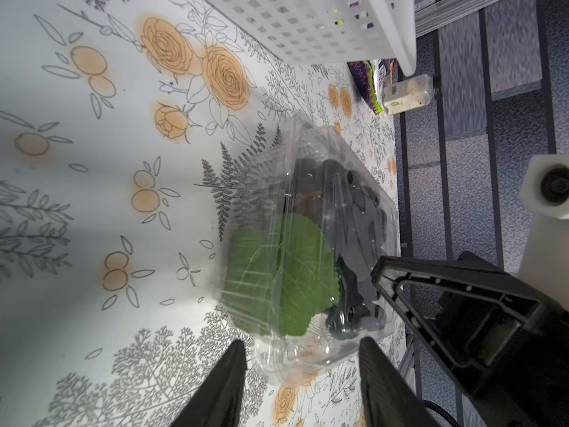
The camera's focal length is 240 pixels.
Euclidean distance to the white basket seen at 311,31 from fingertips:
18 centimetres.
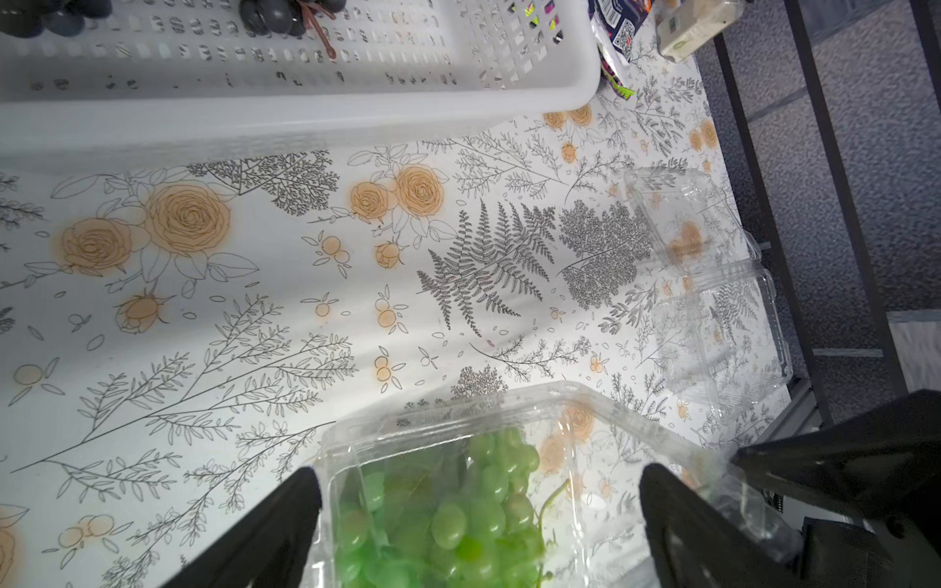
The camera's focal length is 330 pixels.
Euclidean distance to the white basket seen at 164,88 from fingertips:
26 centimetres.
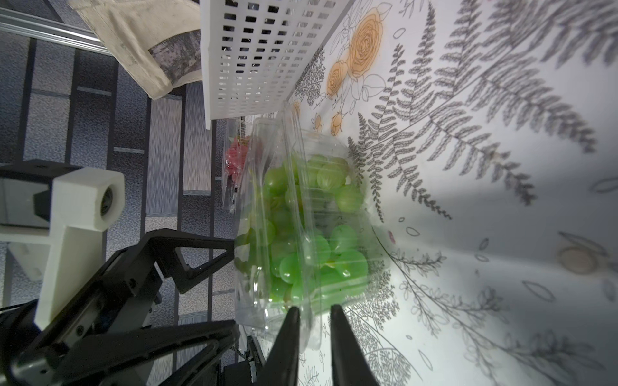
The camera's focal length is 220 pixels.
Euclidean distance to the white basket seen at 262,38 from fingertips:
20 centimetres.
